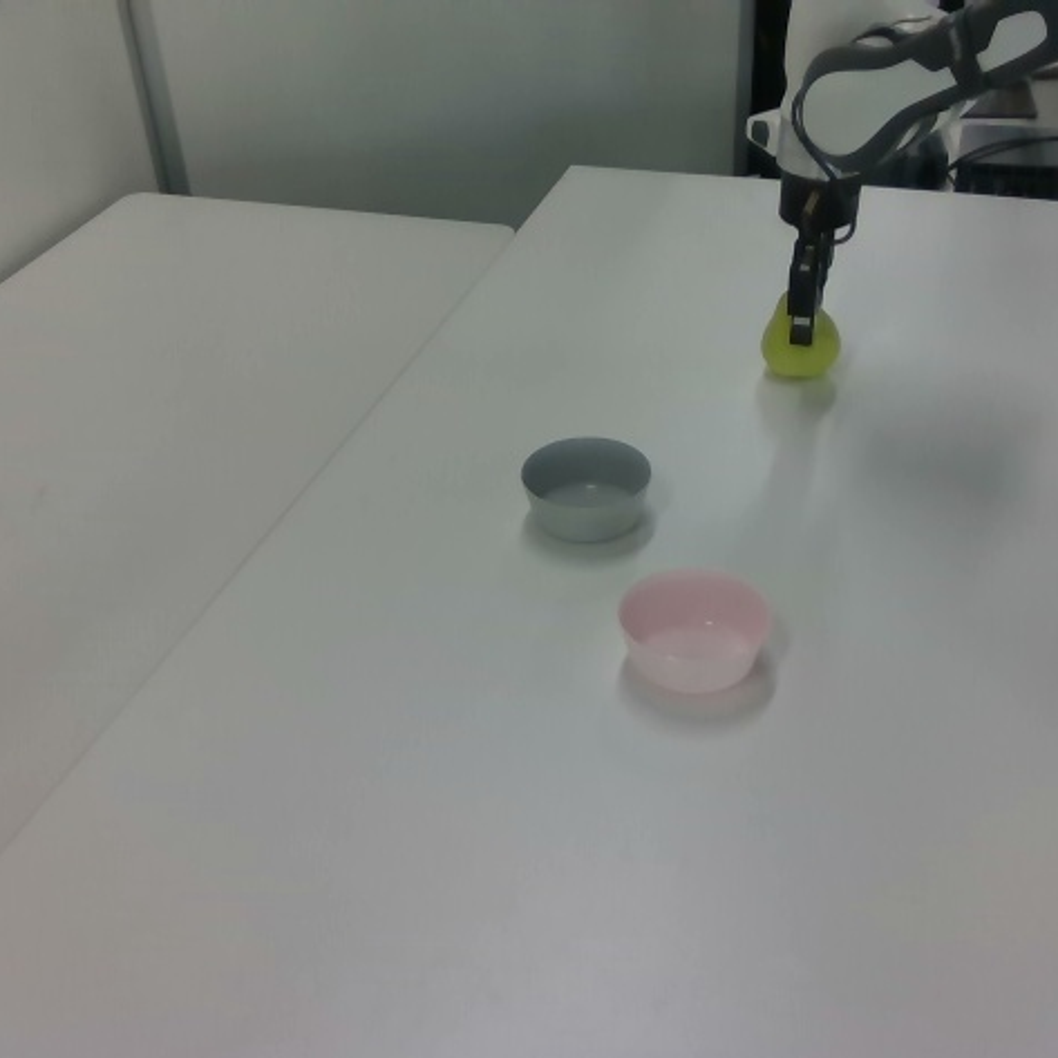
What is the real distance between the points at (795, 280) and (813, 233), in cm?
4.7
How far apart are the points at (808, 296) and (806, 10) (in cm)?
26.1
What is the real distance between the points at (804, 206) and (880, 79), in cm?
21.8
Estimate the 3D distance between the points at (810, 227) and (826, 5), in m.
0.205
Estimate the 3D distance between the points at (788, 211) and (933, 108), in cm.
24.9
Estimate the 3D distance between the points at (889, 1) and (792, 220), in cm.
21.7
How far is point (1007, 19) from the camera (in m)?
0.996
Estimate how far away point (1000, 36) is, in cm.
100.3
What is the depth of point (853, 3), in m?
1.161
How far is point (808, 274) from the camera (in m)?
1.291
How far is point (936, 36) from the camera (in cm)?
103.5
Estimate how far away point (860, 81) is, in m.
1.083
